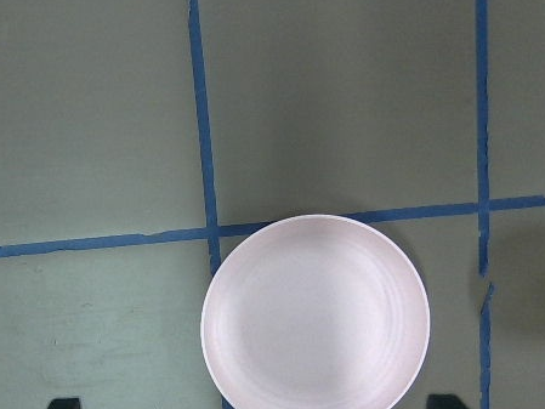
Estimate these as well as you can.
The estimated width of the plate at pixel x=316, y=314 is 194 millimeters.
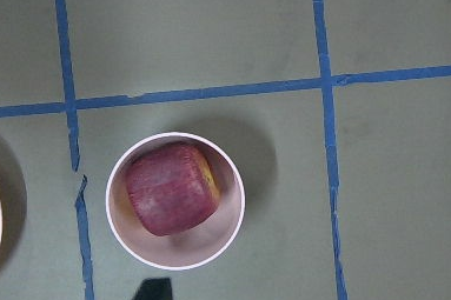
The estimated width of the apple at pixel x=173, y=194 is 73 millimeters.
